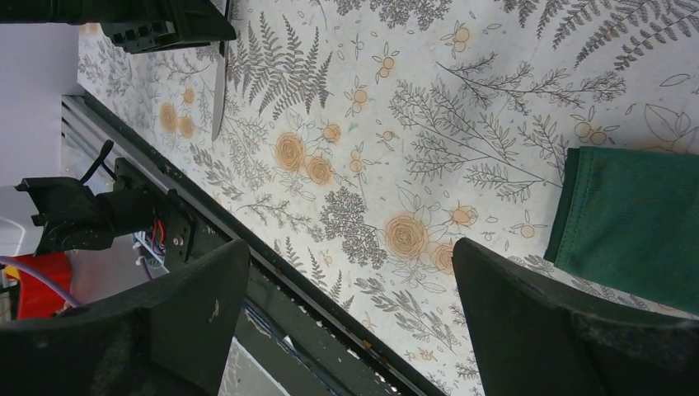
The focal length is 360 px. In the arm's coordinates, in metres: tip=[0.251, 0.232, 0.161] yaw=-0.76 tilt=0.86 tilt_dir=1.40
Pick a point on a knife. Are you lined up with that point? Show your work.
Knife: at (219, 88)
Spot straight below the gripper: (463, 192)
Gap right in the picture ≈ -0.279 m
Gap up in the picture ≈ 0.096 m
Picture right, in the arm's axes = (cos(yaw), sin(yaw)) = (cos(-0.76), sin(-0.76)) = (0.725, -0.689)
Picture up, in the arm's axes = (-sin(yaw), cos(yaw)) = (0.689, 0.725)
Move = gap right × picture right + gap up × picture up = -0.279 × (0.725, -0.689) + 0.096 × (0.689, 0.725) = (-0.136, 0.262) m
Goal = tip + move = (0.251, 0.232) + (-0.136, 0.262) = (0.115, 0.494) m
Distance to move = √((-0.136)² + 0.262²) = 0.295 m
Lined up (within 0.02 m)? 0.295 ≥ 0.02, so no
